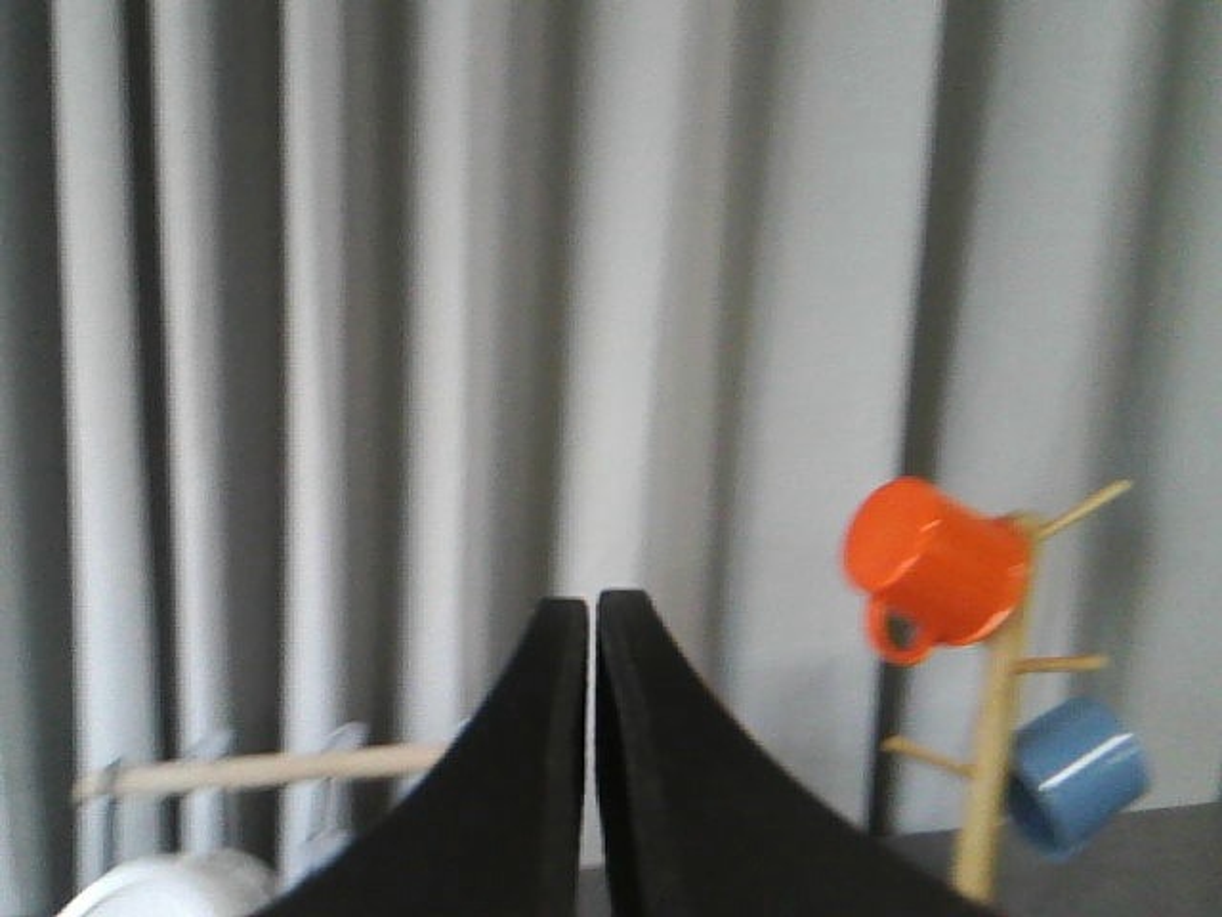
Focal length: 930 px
What's the grasp width for the cup at (944, 568) in cm?
=> 8.9
How far into the scene is the cup at (944, 568), counting from the camera in cm?
=> 48.9
